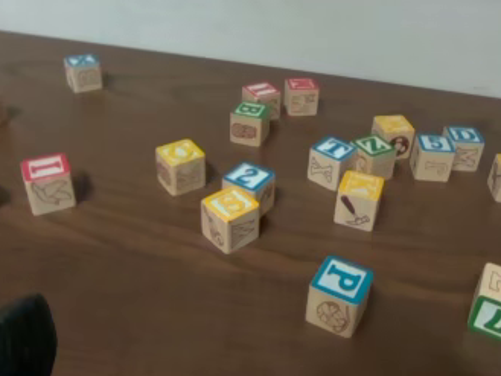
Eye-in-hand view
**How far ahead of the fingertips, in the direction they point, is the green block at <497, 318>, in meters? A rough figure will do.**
Approx. 0.15 meters.

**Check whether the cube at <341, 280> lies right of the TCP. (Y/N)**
Y

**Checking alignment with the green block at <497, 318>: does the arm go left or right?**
For the green block at <497, 318>, it's right.

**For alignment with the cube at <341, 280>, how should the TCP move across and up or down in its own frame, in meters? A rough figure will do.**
In the end effector's frame, pointing the fingers straight at the cube at <341, 280> calls for a shift of 0.02 meters to the right and 0.11 meters down.

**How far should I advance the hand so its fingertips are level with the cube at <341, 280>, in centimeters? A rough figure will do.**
Close to 16 centimeters.

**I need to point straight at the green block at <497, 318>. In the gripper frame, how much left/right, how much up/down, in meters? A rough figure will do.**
It's 0.12 meters to the right and 0.14 meters down.

